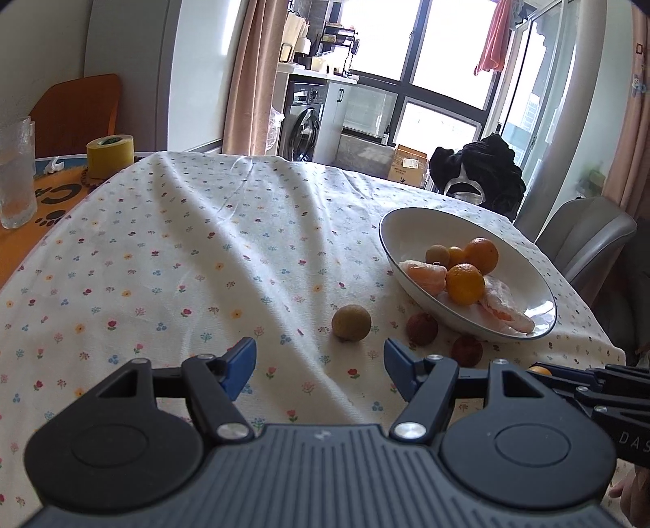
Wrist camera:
In terms of distance to the camera, between the point at <386, 281> and the point at <449, 318> the larger belongs to the point at <386, 281>.
Measured from the camera, the point at <321, 32> is 2107 mm away.
The point at <388, 471> appears at a camera distance of 47 mm.
Looking through the camera, the point at <513, 168> is about 1040 mm away.
For the point at <462, 169> versus the point at <133, 300>, closer to the camera is the point at <133, 300>.
